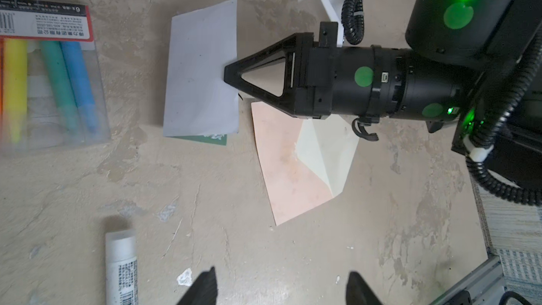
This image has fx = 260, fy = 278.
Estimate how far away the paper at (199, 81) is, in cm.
25.6
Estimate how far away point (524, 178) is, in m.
0.176
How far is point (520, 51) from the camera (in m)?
0.158
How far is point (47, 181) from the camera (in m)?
0.234
